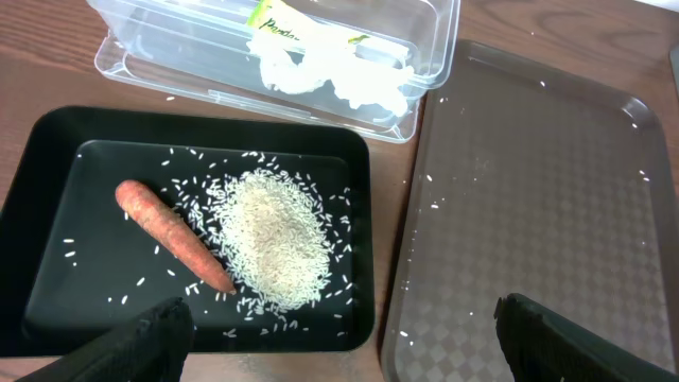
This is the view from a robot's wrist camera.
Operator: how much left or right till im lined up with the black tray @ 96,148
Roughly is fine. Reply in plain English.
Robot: Lining my fingers up with the black tray @ 96,148 takes a sideways move of 222 millimetres to the left.
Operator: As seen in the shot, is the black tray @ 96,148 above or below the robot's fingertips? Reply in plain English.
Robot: In the shot, the black tray @ 96,148 is above the robot's fingertips.
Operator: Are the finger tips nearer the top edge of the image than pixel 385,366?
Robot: Yes.
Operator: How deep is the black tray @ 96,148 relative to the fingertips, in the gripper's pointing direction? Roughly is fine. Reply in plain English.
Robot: The gripper's remaining advance to be level with the black tray @ 96,148 is 223 millimetres.
